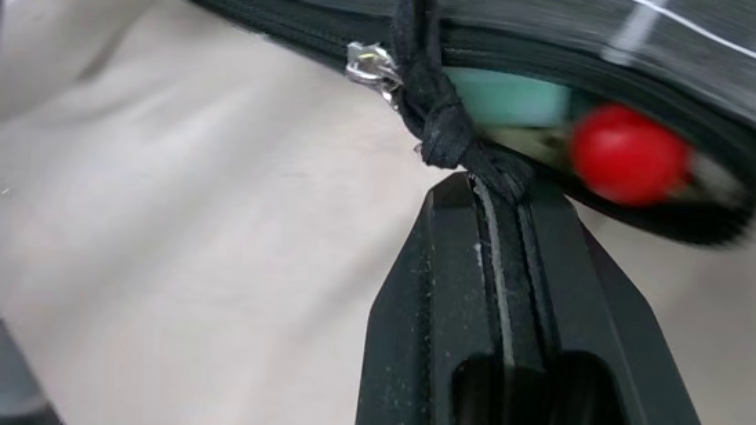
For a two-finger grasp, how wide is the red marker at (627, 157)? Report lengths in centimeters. Maybe 1.8 centimeters.
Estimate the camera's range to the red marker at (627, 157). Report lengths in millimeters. Depth: 80 millimeters.
